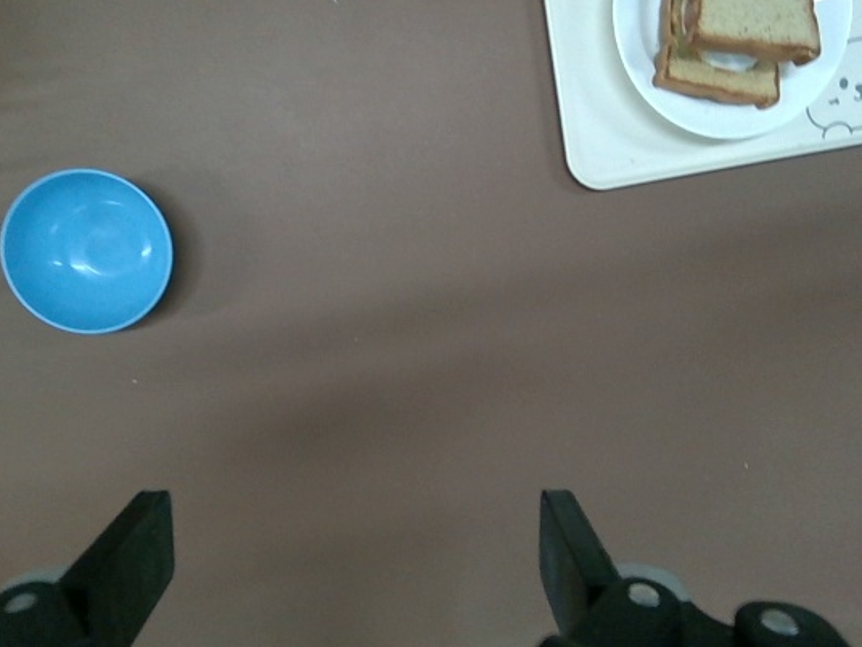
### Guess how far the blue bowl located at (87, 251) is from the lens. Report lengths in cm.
~54.6 cm.

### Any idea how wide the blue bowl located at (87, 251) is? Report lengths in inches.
~5.4 in.

